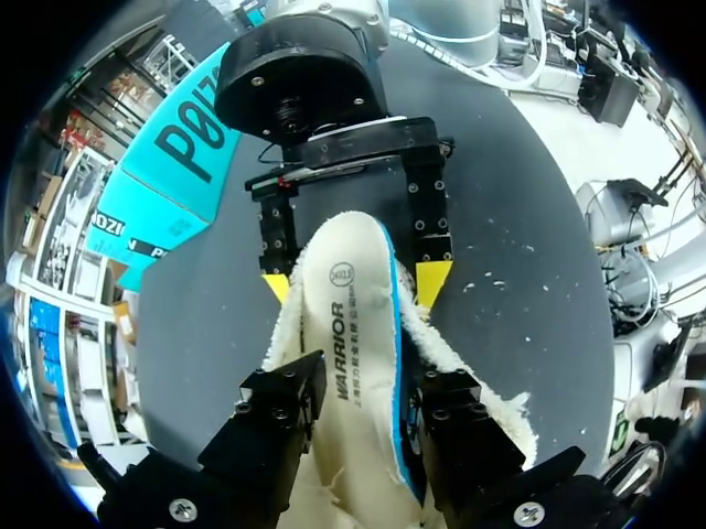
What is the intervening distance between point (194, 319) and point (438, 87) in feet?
1.34

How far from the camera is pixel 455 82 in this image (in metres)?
0.21

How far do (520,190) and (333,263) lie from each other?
0.528 ft

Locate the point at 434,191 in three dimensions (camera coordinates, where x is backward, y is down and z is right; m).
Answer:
(-0.114, -0.042, 0.039)

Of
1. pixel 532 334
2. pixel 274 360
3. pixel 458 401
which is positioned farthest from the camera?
pixel 532 334

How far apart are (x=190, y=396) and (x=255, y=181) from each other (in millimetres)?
256

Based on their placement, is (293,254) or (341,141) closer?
(341,141)

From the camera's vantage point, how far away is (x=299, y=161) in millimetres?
140

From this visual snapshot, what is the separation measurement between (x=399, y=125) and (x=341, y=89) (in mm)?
40

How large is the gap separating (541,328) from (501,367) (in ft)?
0.13

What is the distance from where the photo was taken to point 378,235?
0.12m

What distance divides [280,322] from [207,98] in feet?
1.20

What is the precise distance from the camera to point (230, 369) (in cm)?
18.6

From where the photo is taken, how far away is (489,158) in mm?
166

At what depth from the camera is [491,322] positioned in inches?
5.29

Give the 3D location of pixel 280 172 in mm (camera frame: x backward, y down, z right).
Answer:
(-143, -68, -54)

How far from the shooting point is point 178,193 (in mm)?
198

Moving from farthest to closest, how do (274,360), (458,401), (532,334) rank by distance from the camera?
1. (532,334)
2. (274,360)
3. (458,401)

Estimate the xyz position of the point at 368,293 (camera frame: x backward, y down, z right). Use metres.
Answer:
(-0.111, 0.011, 0.004)

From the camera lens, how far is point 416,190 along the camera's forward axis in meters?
0.12

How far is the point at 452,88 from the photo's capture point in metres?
0.20

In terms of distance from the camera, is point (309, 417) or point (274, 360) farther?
point (274, 360)

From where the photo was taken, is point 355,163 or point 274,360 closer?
point 274,360
